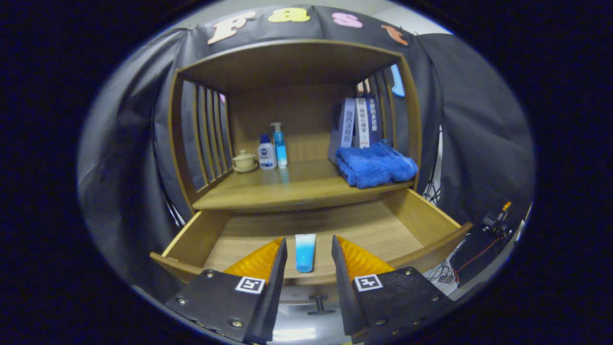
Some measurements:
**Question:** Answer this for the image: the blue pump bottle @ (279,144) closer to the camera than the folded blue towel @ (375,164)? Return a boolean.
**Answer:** False

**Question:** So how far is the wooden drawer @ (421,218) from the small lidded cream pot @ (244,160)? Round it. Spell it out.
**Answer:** Sixty-two centimetres.

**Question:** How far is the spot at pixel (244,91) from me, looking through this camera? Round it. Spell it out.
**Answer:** Fifty-four centimetres.

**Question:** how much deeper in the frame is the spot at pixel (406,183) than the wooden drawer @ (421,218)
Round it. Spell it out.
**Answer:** Six centimetres.

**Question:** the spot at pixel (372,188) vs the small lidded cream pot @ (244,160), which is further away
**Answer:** The small lidded cream pot @ (244,160).

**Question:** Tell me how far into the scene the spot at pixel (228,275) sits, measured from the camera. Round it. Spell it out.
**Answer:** Six centimetres.

